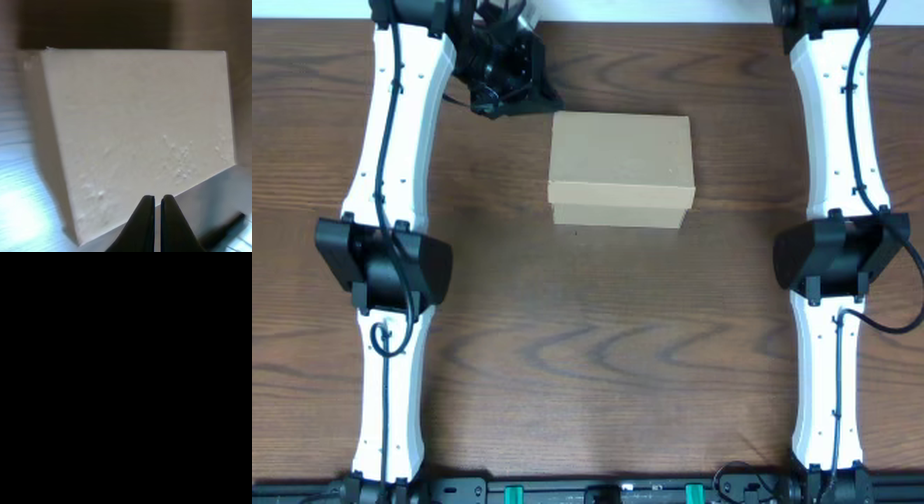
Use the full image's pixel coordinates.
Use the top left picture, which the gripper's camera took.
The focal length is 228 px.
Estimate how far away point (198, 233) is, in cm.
56.0
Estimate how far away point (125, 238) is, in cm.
6.1
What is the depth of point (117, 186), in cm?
18.4
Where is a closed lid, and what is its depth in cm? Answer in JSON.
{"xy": [135, 133], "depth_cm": 19.9}
